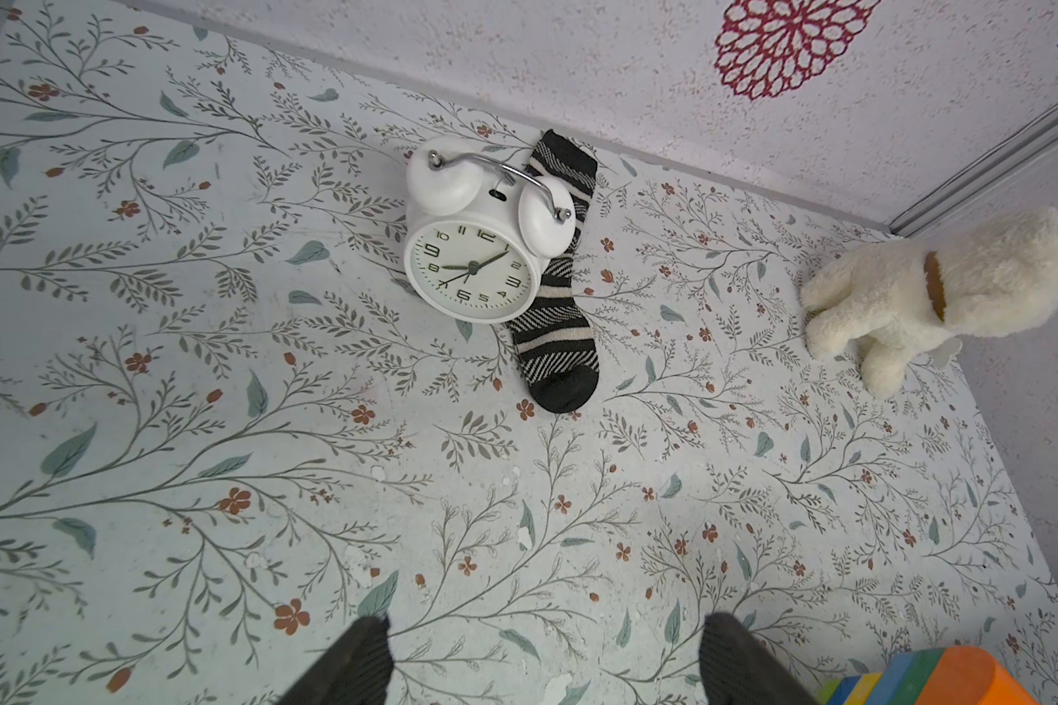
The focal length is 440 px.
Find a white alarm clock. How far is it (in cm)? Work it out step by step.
Location: (488, 215)
Edges: (408, 205), (546, 266)
Apparent span = √((546 - 408)² + (266 - 205)²) = 151 px
True span ≈ 10.3 cm
Distance from the camera = focal length × true span / apparent span = 440 × 10.3 / 151 = 30.0 cm
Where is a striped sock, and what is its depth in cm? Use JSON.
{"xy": [554, 341], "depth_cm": 39.1}
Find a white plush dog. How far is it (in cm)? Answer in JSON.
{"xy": [904, 291], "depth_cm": 48.3}
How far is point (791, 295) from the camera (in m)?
0.565
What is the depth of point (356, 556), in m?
0.289
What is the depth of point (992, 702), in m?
0.213
